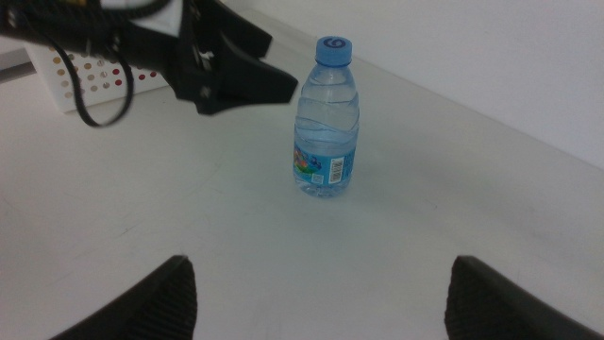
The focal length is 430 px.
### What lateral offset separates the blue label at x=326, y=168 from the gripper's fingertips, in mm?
15 to the right

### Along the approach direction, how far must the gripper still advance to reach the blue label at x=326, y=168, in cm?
29.3

